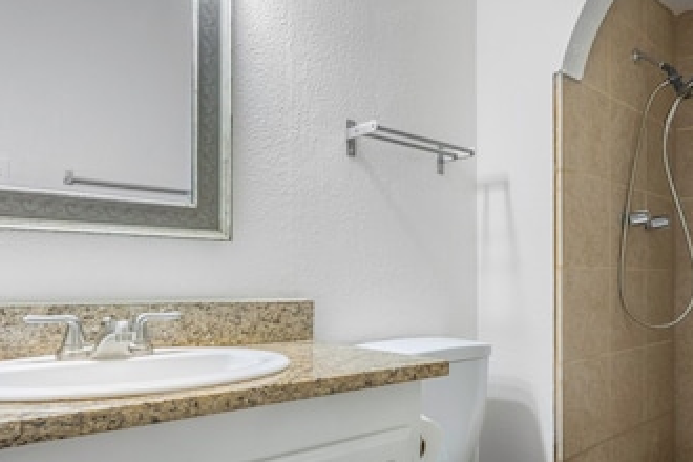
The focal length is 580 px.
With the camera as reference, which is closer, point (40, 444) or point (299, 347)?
point (40, 444)

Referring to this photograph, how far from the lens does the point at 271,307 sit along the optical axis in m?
1.50

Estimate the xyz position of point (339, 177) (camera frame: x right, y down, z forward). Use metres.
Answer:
(-0.01, -0.15, 1.70)

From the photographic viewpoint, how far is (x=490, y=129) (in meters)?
2.03

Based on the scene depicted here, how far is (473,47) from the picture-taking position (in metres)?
2.10

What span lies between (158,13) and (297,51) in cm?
35

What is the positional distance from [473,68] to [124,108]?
47.7 inches

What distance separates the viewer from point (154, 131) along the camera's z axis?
144cm

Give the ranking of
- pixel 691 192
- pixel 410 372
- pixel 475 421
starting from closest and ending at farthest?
1. pixel 410 372
2. pixel 475 421
3. pixel 691 192

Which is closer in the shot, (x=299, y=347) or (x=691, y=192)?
(x=299, y=347)

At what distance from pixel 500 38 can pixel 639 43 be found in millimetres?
700

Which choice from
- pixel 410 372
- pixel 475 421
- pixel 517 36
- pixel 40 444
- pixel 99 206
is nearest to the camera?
pixel 40 444

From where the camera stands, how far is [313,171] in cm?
165

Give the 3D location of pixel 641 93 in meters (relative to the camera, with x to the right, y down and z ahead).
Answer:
(1.21, -0.57, 2.23)

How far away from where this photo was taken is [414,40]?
6.34 feet

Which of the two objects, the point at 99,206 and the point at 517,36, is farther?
the point at 517,36

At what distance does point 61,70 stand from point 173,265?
1.49 ft

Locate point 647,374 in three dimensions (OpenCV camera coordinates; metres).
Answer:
(1.25, 0.59, 2.17)

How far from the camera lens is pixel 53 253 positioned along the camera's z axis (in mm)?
1296

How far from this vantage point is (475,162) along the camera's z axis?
6.76 feet

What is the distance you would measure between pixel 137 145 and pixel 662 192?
6.77ft

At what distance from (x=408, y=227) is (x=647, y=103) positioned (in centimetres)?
123

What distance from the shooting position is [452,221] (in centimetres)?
197
